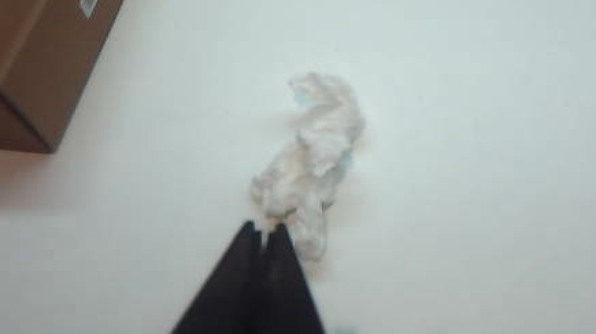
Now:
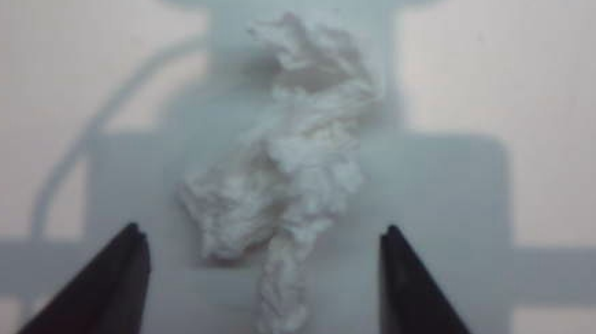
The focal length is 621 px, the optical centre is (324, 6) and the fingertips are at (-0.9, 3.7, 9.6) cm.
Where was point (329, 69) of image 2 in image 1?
[331, 102]
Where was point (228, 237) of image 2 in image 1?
[277, 196]
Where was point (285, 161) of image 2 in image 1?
[309, 138]
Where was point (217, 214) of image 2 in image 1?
[271, 184]
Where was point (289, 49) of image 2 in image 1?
[310, 91]
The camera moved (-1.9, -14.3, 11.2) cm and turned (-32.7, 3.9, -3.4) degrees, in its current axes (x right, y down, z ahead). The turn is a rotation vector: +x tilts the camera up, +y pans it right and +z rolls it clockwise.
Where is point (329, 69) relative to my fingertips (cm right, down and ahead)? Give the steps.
In image 1: (331, 102)
Lens distortion: small
With the camera's turn undone = (331, 102) rotated by (32.7, -3.9, 3.4) degrees = (292, -271)
Parallax in y = -271 - 69 = -340 px
Pixels from centre = -271 - 6 = -277 px
Depth = (focal length * move down - pixels from centre * move ahead) / parallax = (621 * (-14.3) - (-277) * 11.2) / (-340) = (-8880.3 - (-3102.4)) / (-340) = -5777.9 / (-340) = 17.0 cm
Right of the camera = (x - centre x) * depth / focal length = (329 - 324) * 17.0 / 621 = 0.1 cm
Down from the camera = (y - centre y) * depth / focal length = (69 - 6) * 17.0 / 621 = 1.7 cm
Offset = (right, down, depth) - fingertips = (0.1, 1.7, 17.0) - (-0.9, 3.7, 9.6) = (1.0, -2.0, 7.4) cm
Would closing now pinch that exact spot? no
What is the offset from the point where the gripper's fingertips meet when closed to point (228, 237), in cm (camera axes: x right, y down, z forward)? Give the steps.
In image 1: (277, 196)
Lens distortion: small
With the camera's turn undone = (277, 196) rotated by (32.7, -3.9, 3.4) degrees = (233, -173)
Parallax in y = -173 - 237 = -410 px
Pixels from centre = -173 - 6 = -179 px
Depth = (focal length * move down - pixels from centre * move ahead) / parallax = (621 * (-14.3) - (-179) * 11.2) / (-410) = (-8880.3 - (-2004.8)) / (-410) = -6875.5 / (-410) = 16.8 cm
Right of the camera = (x - centre x) * depth / focal length = (228 - 324) * 16.8 / 621 = -2.6 cm
Down from the camera = (y - centre y) * depth / focal length = (237 - 6) * 16.8 / 621 = 6.2 cm
Offset = (right, down, depth) - fingertips = (-2.6, 6.2, 16.8) - (-0.9, 3.7, 9.6) = (-1.7, 2.5, 7.2) cm
Would closing now pinch that exact spot? no
